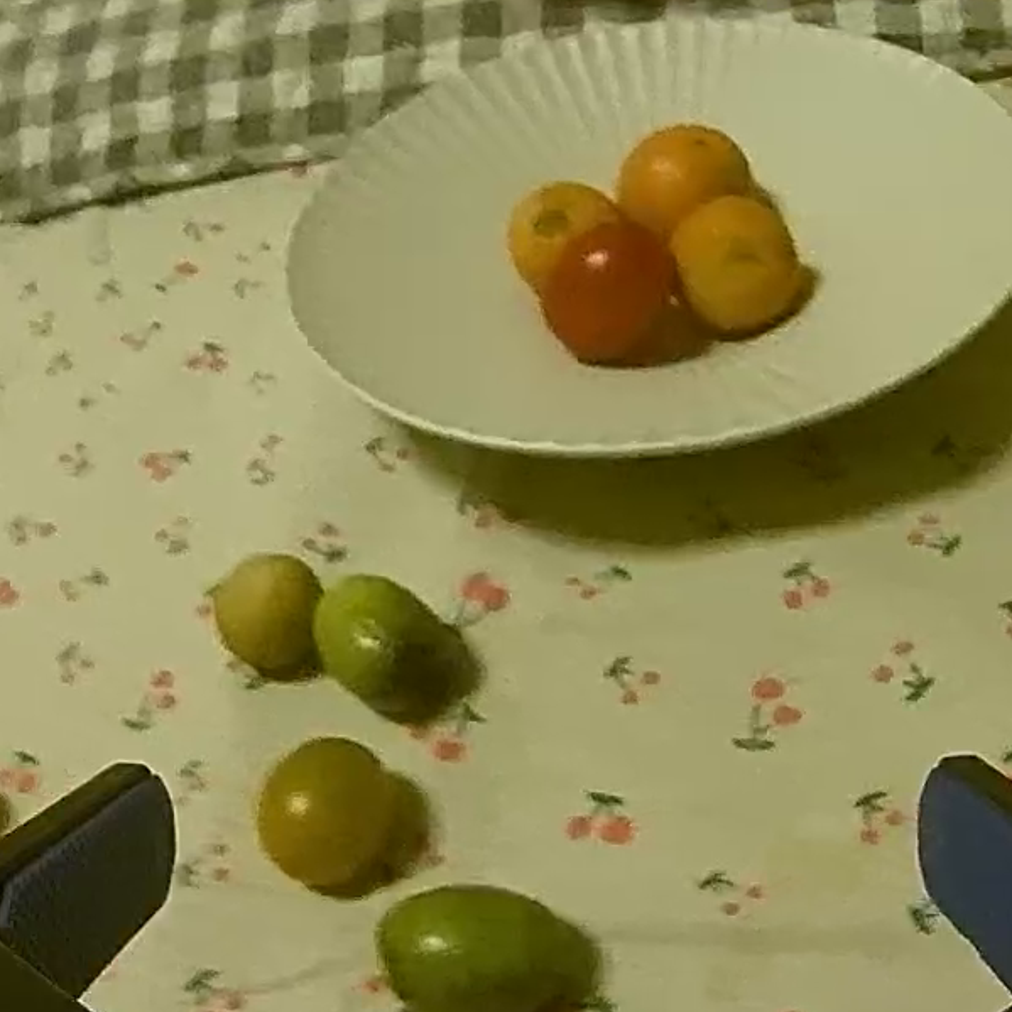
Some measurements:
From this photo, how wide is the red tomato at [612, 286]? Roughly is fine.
3cm
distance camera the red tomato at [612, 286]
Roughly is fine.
32cm
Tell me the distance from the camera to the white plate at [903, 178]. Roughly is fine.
35cm
